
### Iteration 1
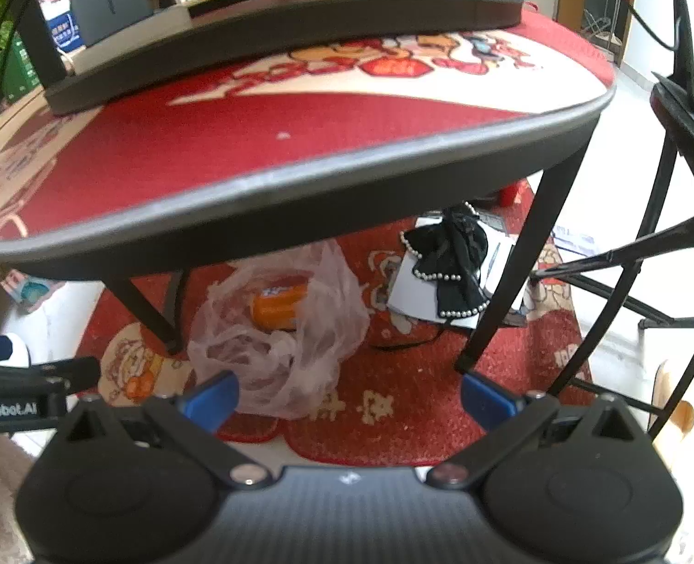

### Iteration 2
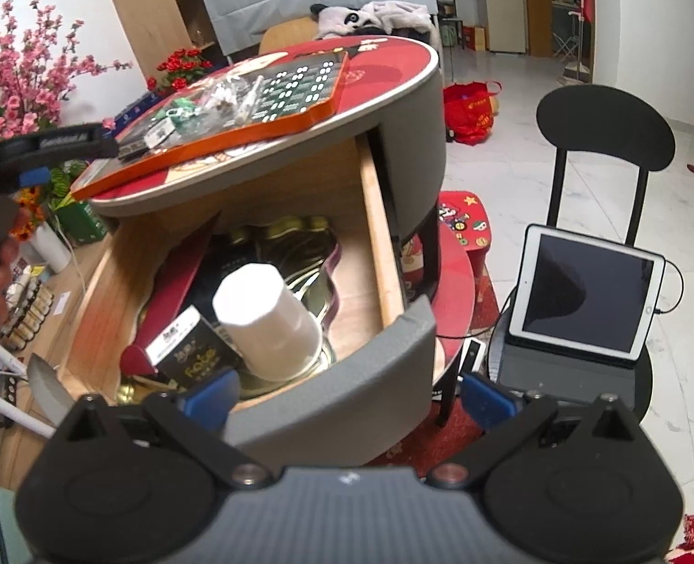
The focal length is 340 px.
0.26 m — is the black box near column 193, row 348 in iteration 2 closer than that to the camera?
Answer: yep
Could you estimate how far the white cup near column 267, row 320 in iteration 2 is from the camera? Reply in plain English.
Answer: About 0.192 m from the camera.
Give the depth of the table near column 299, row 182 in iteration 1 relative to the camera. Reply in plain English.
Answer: Somewhere near 0.072 m.
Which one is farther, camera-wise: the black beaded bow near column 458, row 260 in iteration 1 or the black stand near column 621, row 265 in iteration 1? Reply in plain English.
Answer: The black beaded bow, I'd say.
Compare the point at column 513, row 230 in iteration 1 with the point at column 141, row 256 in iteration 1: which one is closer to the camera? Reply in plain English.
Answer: Looks like the point at column 141, row 256 in iteration 1.
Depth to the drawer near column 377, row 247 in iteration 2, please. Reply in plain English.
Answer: The depth is 0.214 m.
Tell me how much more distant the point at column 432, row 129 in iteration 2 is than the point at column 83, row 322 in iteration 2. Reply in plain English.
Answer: Something like 0.081 m.
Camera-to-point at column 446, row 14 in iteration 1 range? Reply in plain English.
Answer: About 0.134 m from the camera.
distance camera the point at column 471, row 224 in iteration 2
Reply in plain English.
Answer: About 0.873 m from the camera.
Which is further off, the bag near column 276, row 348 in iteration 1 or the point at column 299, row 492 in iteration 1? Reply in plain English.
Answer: It's the bag near column 276, row 348 in iteration 1.
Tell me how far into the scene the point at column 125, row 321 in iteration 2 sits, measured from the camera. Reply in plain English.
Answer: 0.296 m from the camera.
